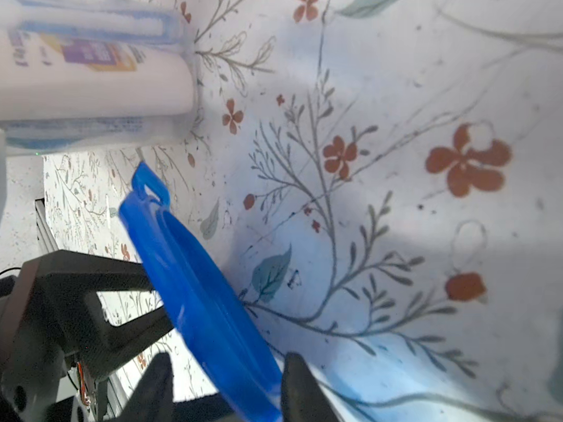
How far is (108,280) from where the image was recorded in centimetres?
14.7

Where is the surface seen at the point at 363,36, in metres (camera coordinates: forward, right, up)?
(0.105, 0.024, 0.049)

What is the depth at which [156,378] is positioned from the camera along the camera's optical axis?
82mm

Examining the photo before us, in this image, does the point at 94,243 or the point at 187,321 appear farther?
the point at 94,243

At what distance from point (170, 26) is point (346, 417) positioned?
17.1 centimetres

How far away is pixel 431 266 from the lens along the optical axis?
0.104 m

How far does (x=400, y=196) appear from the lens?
0.348ft

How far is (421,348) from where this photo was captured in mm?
110

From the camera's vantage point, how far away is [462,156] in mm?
94

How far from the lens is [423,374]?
11.1cm

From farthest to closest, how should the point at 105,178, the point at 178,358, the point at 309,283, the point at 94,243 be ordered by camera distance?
the point at 94,243, the point at 105,178, the point at 178,358, the point at 309,283

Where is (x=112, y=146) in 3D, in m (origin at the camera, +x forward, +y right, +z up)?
(0.152, -0.080, 0.028)

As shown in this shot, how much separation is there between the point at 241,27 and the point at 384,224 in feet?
0.304

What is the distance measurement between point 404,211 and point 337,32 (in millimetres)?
55

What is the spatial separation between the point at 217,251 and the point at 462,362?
4.31 inches

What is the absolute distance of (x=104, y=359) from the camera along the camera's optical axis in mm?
162

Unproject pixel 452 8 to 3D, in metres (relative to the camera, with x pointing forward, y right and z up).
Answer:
(0.089, 0.041, 0.046)

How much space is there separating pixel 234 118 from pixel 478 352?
0.112m

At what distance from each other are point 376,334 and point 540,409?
0.039 meters

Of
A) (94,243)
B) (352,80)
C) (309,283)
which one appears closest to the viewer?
(352,80)

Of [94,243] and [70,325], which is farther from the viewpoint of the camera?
[94,243]

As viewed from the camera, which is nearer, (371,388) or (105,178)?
(371,388)

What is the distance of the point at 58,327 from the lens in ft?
0.482
